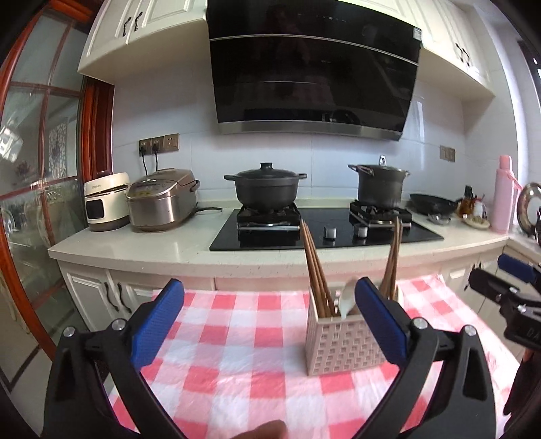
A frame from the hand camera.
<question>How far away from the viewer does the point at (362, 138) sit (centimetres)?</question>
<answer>around 95.0 centimetres</answer>
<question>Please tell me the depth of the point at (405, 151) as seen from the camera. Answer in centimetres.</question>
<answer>around 96.2 centimetres</answer>
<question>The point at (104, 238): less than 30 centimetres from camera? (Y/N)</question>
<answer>N</answer>
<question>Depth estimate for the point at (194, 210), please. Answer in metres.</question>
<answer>around 0.915 metres</answer>
